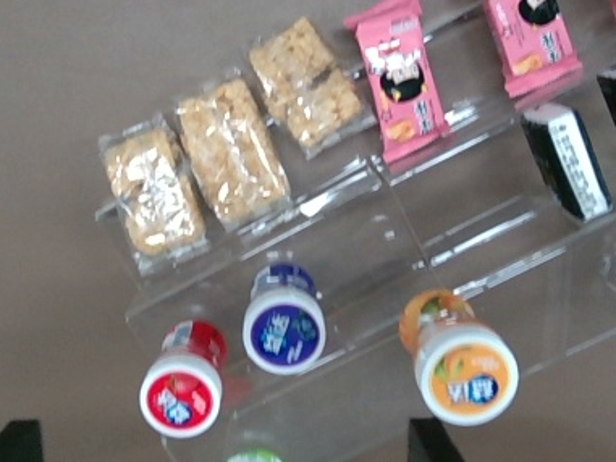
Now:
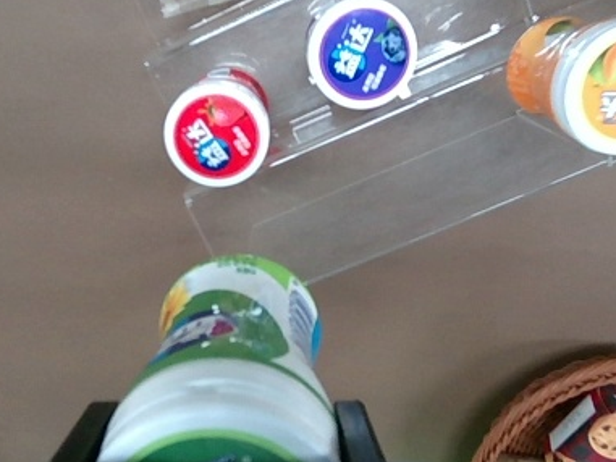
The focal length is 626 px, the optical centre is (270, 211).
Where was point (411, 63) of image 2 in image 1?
[321, 337]
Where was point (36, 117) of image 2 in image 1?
[43, 342]
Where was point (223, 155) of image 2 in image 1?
[186, 415]
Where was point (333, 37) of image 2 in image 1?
[260, 325]
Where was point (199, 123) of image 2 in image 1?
[166, 391]
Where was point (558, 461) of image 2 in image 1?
out of view
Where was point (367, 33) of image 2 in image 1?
[285, 320]
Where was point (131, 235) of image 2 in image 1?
[128, 433]
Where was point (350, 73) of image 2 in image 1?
[275, 350]
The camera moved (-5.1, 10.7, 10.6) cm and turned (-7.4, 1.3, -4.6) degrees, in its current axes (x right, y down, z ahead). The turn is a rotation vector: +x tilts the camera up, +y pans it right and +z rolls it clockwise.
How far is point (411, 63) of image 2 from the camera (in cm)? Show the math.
Same point in image 1: (321, 337)
Lens distortion: small
Without the rotation = (321, 337) rotated by (7.4, -1.3, 4.6) degrees = (299, 258)
Disparity in y = 258 - 63 = 195 px
Pixels from centre = 258 - 211 = 47 px
Depth = (focal length * move down - pixels from centre * move ahead) / disparity = (626 * 10.7 - 47 * 10.6) / 195 = (6698.2 - 498.2) / 195 = 6200 / 195 = 31.8 cm
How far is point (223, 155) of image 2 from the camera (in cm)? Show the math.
Same point in image 1: (186, 415)
Lens distortion: small
Without the rotation = (186, 415) rotated by (7.4, -1.3, 4.6) degrees = (162, 322)
Disparity in y = 322 - 155 = 167 px
Pixels from centre = 322 - 211 = 111 px
Depth = (focal length * move down - pixels from centre * move ahead) / disparity = (626 * 10.7 - 111 * 10.6) / 167 = (6698.2 - 1176.6) / 167 = 5521.6 / 167 = 33.1 cm
